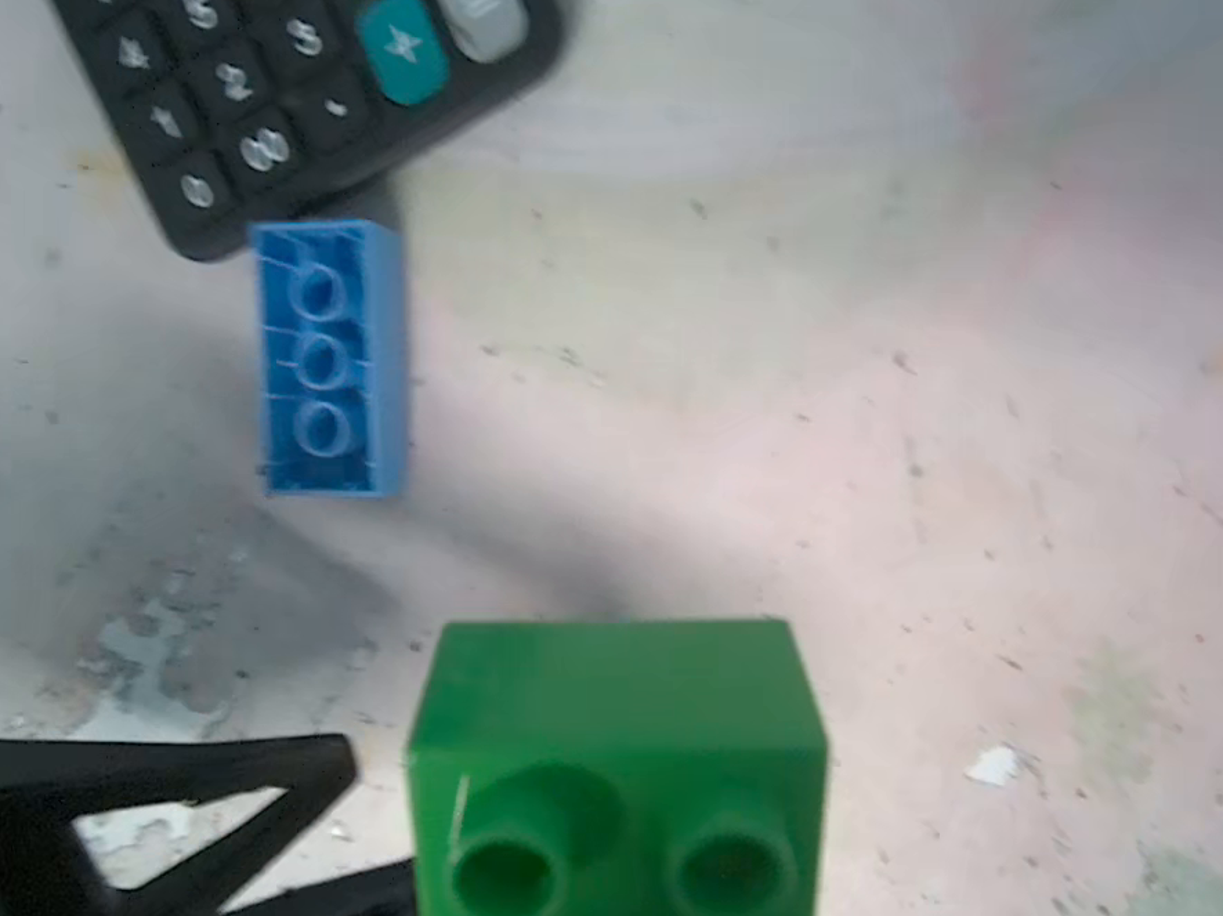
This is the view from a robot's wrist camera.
Which way across the photo must the green brick at (618, 752) be dragged so that it reaches the blue brick at (324, 263)? Select right or left.
A) right
B) left
Answer: B) left
In the image, is the green brick at (618, 752) down or up with respect to the blue brick at (324, 263)?
A) down
B) up
Answer: A) down
Quick one: the blue brick at (324, 263) narrower than 4 inches?
A) Yes
B) No
Answer: A) Yes
The green brick at (618, 752) is the goal; which way does the blue brick at (324, 263) move relative to the camera: farther or closer?
A) closer
B) farther
Answer: A) closer
